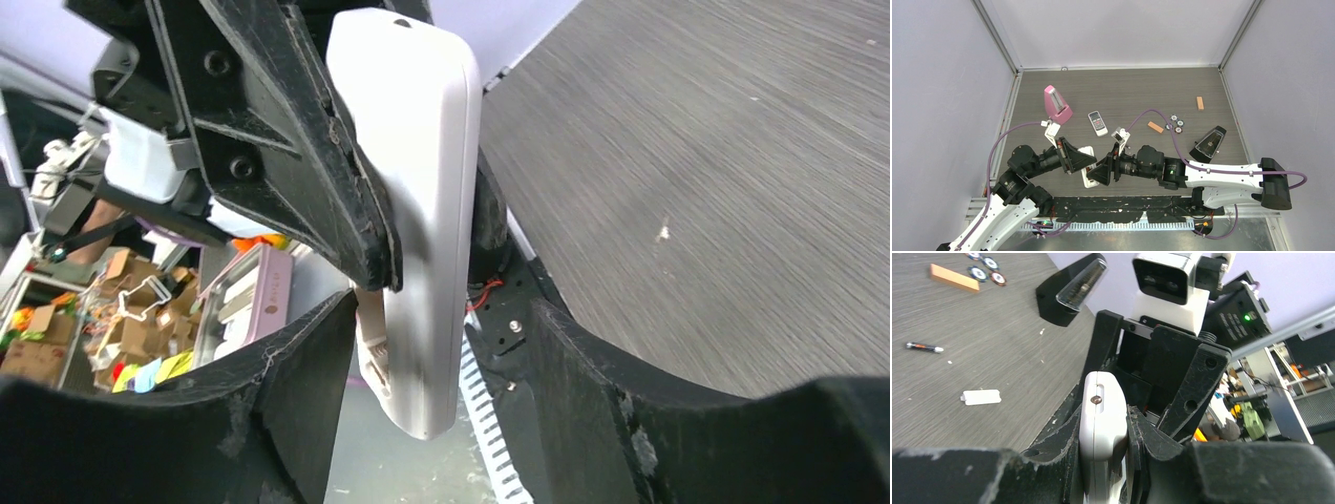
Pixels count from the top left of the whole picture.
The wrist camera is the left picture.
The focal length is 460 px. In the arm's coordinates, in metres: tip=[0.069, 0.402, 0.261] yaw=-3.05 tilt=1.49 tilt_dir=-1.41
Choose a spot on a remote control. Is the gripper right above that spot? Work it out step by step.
Remote control: pixel (419, 189)
Going straight down, the gripper lands at: (439, 305)
Error right in the picture ≈ 0.039 m (measured parallel to the ground, though from here the point appears left of the landing spot)
Error up in the picture ≈ -0.006 m (measured parallel to the ground, though from here the point appears above the landing spot)
Picture right, in the arm's axes = (cos(yaw), sin(yaw)) = (cos(-3.05), sin(-3.05)) = (-0.996, -0.091)
Picture up, in the arm's axes = (-sin(yaw), cos(yaw)) = (0.091, -0.996)
Move = error right · picture right + error up · picture up = 0.039 · (-0.996, -0.091) + (-0.006) · (0.091, -0.996) = (-0.039, 0.002) m
Goal = tip + move = (0.069, 0.402) + (-0.039, 0.002) = (0.030, 0.404) m
Distance to move = √((-0.039)² + 0.002²) = 0.039 m
Lined up (within 0.02 m)? 0.039 ≥ 0.02, so no
